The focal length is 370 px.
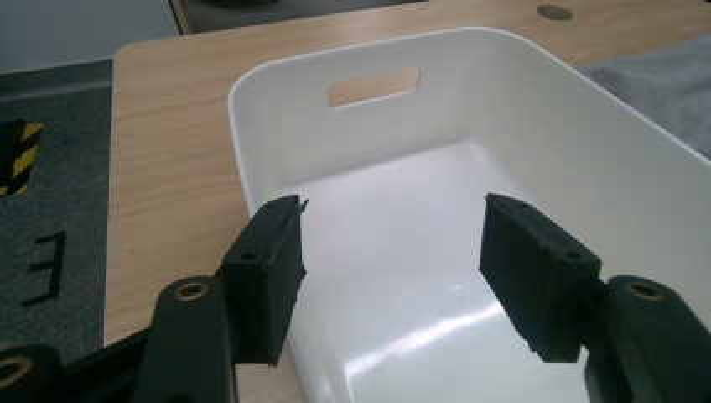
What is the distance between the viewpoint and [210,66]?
1.248 ft

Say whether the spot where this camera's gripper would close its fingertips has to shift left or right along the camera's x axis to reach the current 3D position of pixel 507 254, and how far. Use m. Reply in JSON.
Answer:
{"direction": "right", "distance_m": 0.027}

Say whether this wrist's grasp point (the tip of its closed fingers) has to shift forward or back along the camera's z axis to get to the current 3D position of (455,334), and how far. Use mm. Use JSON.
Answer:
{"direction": "forward", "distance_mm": 98}

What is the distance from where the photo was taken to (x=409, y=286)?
0.754 ft

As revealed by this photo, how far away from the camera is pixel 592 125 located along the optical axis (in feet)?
0.711

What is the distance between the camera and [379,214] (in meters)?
0.265

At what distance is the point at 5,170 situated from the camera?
1071 millimetres

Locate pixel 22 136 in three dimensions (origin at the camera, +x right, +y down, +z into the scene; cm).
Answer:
(-107.1, -20.6, 115.9)

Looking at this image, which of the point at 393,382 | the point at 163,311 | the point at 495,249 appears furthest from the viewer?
the point at 393,382

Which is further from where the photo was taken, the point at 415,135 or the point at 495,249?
the point at 415,135

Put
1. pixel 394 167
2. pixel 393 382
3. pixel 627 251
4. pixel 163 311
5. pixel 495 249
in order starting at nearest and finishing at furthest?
pixel 163 311, pixel 495 249, pixel 393 382, pixel 627 251, pixel 394 167

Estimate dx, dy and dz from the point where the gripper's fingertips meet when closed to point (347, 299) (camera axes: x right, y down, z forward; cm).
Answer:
(-1.5, 5.3, 10.9)

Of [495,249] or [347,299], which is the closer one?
[495,249]

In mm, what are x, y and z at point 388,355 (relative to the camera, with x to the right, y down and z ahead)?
(18, 86, 203)

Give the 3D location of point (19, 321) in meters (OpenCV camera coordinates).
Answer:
(-0.750, 0.267, 0.805)

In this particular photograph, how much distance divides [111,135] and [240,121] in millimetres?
186

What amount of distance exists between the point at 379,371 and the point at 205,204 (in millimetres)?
167

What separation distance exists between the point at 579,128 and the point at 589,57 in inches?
10.44

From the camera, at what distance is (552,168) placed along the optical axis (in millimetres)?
252

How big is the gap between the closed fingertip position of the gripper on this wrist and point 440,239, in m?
0.149

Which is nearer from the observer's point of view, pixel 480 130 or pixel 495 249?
pixel 495 249

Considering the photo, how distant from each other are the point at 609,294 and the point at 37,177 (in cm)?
139.9

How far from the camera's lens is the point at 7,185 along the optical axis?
103.6cm

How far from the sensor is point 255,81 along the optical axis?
0.691 ft

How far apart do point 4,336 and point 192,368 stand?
1076mm

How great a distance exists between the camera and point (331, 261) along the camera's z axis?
0.786ft

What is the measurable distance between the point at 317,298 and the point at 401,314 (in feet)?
0.170
